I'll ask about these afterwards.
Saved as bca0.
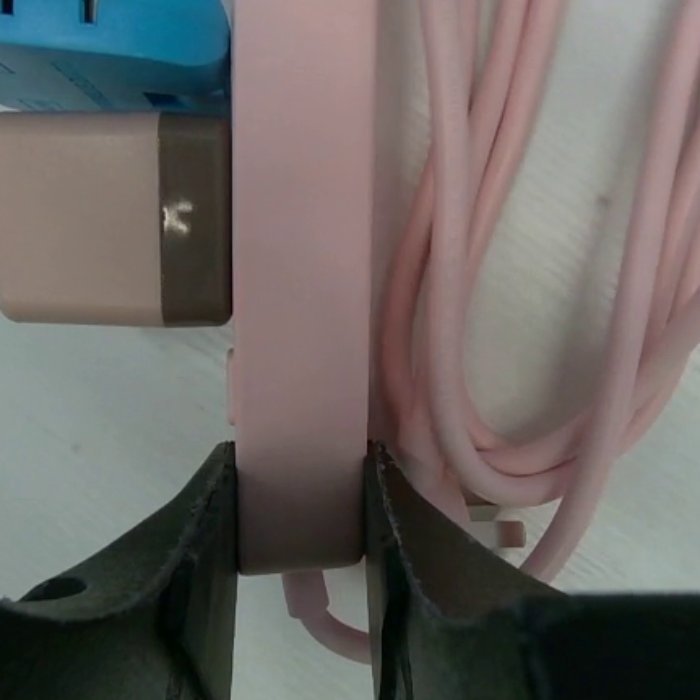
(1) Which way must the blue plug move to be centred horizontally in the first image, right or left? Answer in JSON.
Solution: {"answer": "right"}
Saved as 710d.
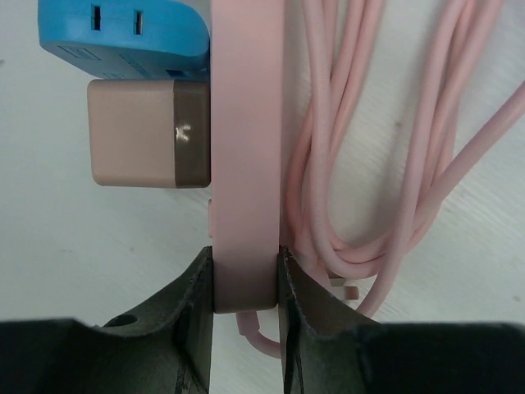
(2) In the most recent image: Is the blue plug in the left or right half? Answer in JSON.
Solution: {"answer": "left"}
